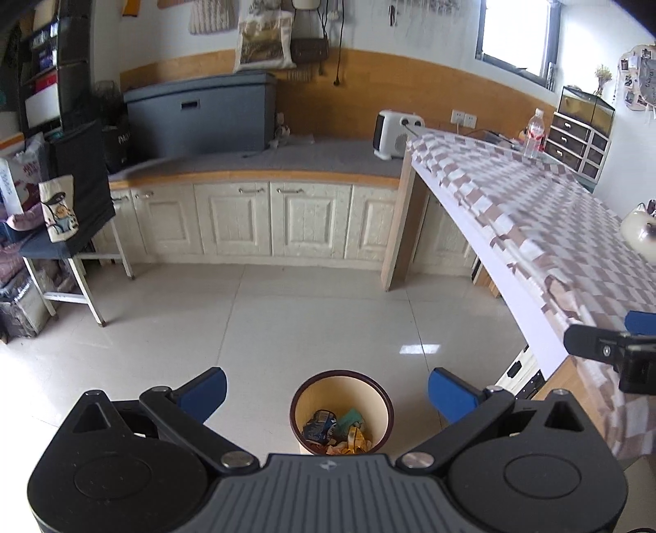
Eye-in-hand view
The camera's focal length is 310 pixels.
The distance between the camera and the surface at x=231, y=143 comes out to 1.24 m.
The image puts the surface at x=410, y=349 at a depth of 1.16 m.
The surface at x=434, y=198 has a depth from the camera of 1.23 m.
Seen from the camera, the surface at x=472, y=358 lies at a depth of 1.13 m.
